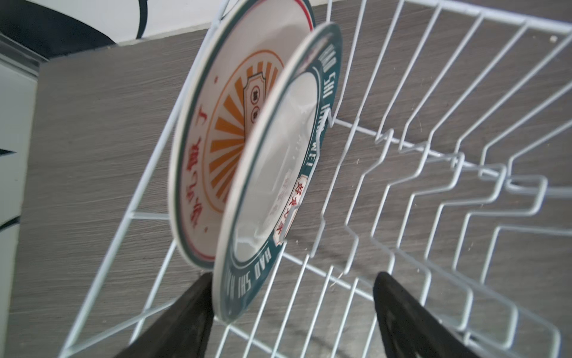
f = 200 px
To look directly at the dish rack at [527, 185], should a person facing the camera head-on turn right or left? Return JSON.
Answer:
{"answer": "left"}
Should a planner that only sees the right half of the picture be able to grasp the dish rack at [527, 185]? Return JSON.
Answer:
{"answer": "yes"}
